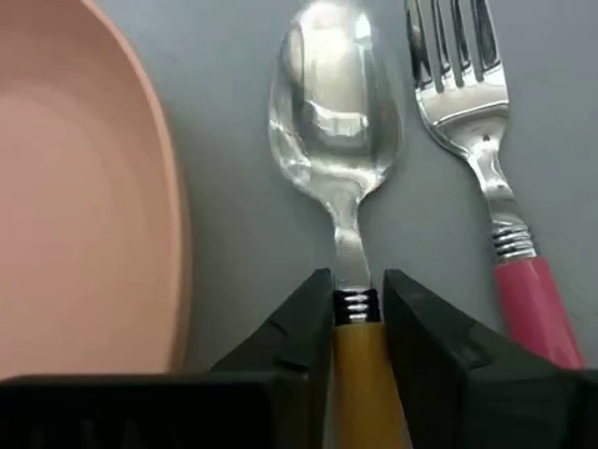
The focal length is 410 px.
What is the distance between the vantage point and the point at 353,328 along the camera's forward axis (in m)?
0.10

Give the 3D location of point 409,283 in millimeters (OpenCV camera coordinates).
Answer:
(26, 14, 92)

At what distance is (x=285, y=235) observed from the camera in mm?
135

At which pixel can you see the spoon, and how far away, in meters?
(336,112), 0.125 meters

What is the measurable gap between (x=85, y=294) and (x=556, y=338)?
5.80 inches

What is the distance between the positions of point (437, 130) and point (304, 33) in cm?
5.4

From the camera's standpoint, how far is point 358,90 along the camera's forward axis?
125 mm

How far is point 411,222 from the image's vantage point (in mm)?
124

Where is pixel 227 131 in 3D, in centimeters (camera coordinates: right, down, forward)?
(-2.6, -3.4, 15.0)

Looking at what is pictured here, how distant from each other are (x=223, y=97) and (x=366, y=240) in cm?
7.8

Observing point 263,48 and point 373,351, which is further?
point 263,48

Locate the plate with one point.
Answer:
(44, 187)

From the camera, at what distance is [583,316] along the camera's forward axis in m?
0.11

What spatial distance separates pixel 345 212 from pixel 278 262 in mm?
30

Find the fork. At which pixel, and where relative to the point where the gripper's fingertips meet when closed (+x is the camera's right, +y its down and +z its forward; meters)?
(493,162), offset (0.040, -0.037, 0.009)

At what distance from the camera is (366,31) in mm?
129

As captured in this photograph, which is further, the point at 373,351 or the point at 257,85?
the point at 257,85

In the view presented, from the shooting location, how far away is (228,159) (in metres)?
0.15

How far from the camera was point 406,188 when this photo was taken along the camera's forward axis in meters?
0.13

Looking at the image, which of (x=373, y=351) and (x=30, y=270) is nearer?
(x=373, y=351)
